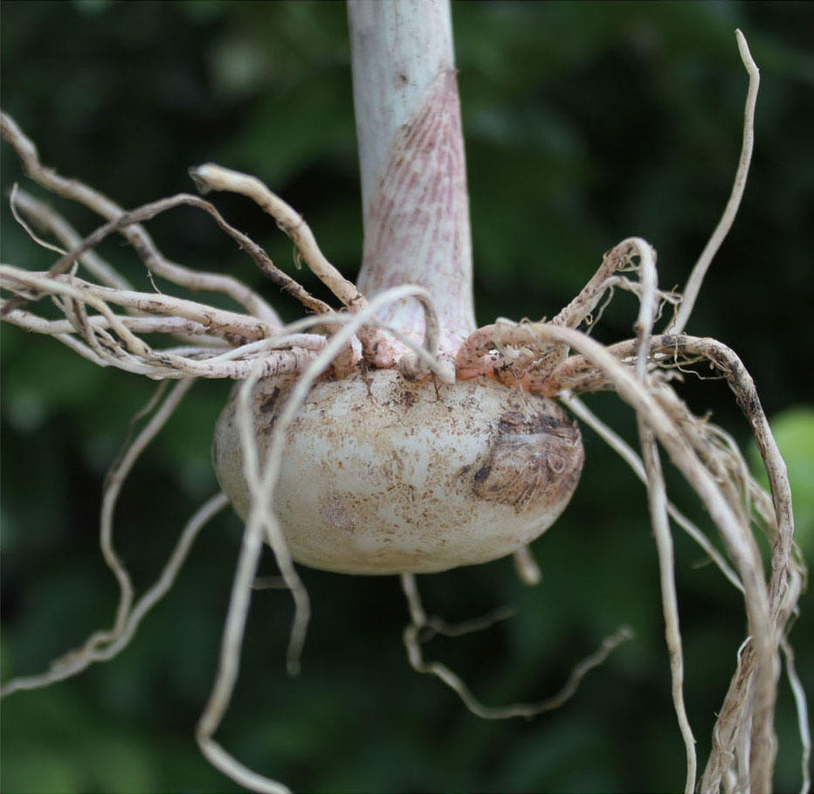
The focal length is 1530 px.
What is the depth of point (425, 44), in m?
0.217
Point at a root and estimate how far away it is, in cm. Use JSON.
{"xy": [272, 530], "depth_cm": 17.2}
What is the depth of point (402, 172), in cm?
22.0
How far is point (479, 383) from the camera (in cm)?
21.6
